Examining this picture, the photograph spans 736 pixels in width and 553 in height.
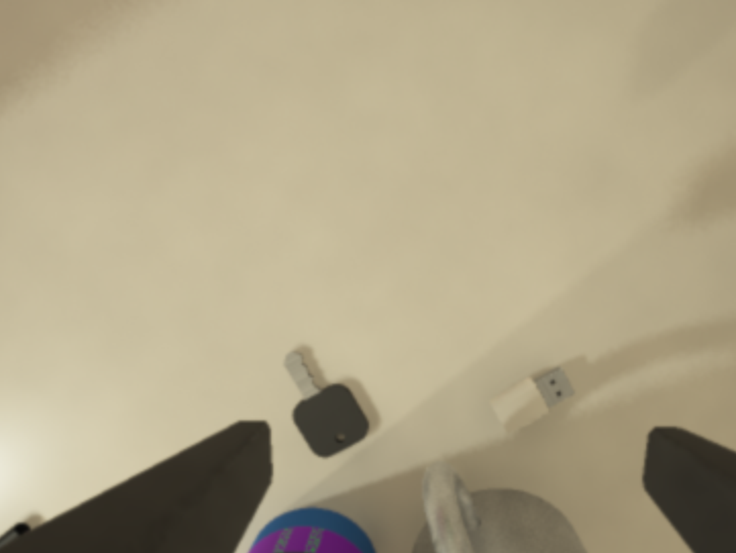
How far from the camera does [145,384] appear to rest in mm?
211

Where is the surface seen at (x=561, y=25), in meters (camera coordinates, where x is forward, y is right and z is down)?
(0.189, 0.070, -0.086)

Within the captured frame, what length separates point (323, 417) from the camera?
20.1 cm

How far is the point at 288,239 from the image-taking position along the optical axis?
202 mm

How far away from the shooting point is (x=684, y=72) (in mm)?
185

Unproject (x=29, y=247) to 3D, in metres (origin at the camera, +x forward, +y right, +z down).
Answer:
(0.212, -0.126, -0.007)

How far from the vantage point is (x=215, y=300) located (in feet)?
0.68

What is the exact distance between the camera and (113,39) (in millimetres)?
204

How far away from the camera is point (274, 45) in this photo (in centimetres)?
19.9

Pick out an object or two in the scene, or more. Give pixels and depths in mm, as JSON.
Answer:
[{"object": "key", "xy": [325, 411], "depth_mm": 201}, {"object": "plug", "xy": [531, 398], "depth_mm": 187}]

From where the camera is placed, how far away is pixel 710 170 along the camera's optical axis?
0.608ft
